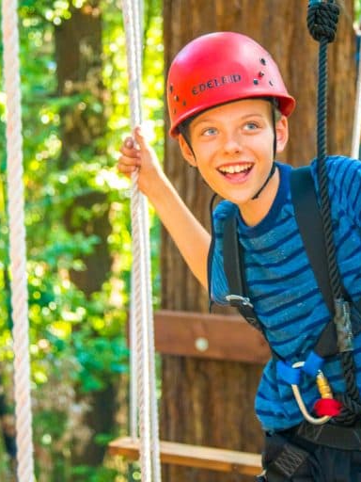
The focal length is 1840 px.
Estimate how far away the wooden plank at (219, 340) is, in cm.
455.0
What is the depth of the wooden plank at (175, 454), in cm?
443.0
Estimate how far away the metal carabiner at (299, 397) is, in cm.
313.1
